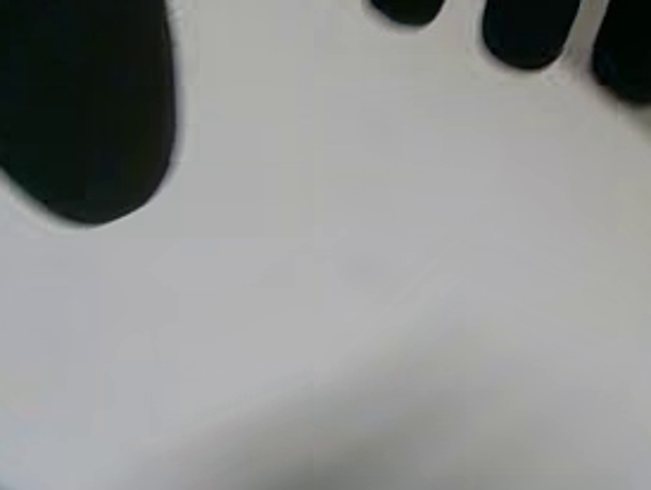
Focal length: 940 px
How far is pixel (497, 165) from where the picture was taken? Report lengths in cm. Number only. 43.8
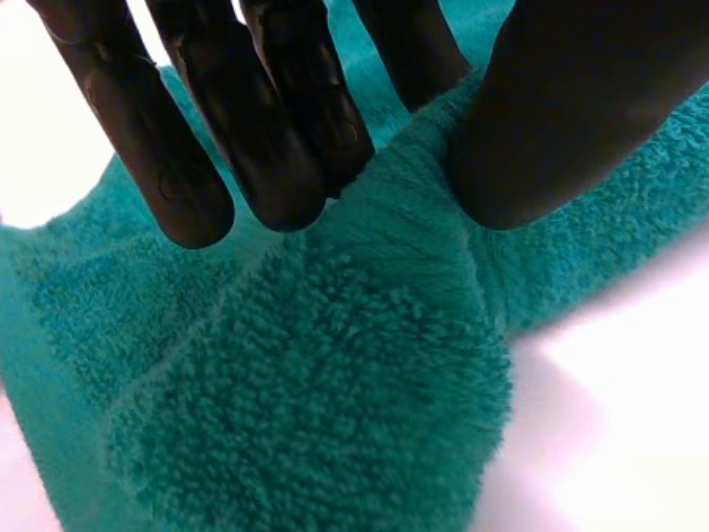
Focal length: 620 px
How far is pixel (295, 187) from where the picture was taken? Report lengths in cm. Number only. 10.9
